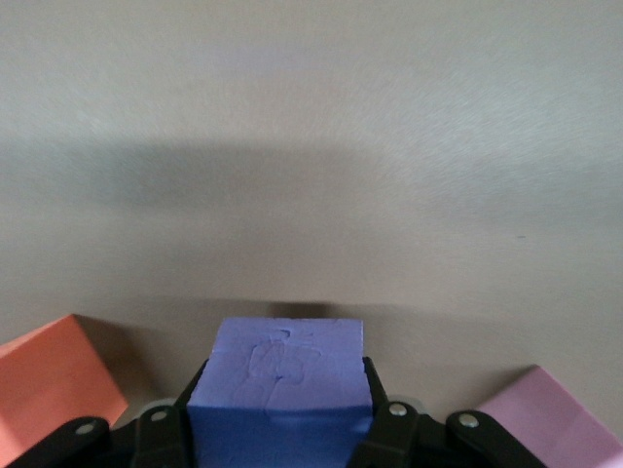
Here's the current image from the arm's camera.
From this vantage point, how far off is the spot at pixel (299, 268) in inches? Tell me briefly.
7.3 inches or so.
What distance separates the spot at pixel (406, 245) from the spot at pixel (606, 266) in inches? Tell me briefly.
The distance is about 3.8 inches.
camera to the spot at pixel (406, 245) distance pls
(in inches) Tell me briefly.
Looks like 7.1 inches.
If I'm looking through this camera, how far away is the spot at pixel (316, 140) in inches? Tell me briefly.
6.8 inches or so.
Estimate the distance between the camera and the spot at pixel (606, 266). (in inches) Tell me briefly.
It's about 7.0 inches away.
